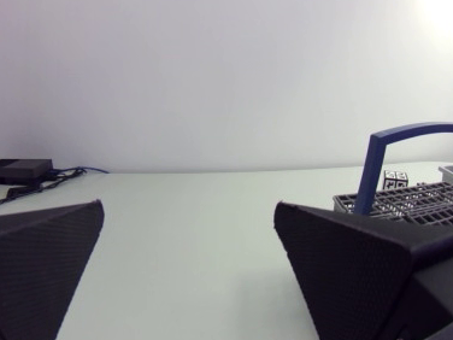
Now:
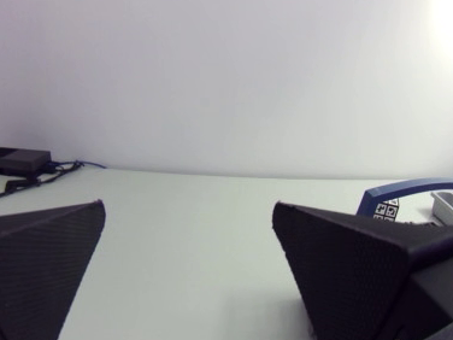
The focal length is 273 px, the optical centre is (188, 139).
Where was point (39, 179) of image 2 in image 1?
[41, 185]
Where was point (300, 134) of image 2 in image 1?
[301, 125]
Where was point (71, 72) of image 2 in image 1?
[69, 79]
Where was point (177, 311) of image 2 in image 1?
[179, 303]
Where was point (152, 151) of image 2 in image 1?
[153, 152]
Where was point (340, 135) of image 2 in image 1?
[342, 124]
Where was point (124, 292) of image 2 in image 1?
[123, 286]
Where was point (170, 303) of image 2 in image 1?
[172, 295]
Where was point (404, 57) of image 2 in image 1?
[399, 40]
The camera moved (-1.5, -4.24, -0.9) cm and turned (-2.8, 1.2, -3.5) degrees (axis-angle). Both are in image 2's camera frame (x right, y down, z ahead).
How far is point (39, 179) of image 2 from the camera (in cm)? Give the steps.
In image 1: (41, 185)
Lens distortion: too large to triangulate
Depth ≈ 71.3 cm
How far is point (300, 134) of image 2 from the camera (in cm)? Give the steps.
In image 1: (301, 125)
Lens distortion: too large to triangulate
Depth ≈ 76.8 cm
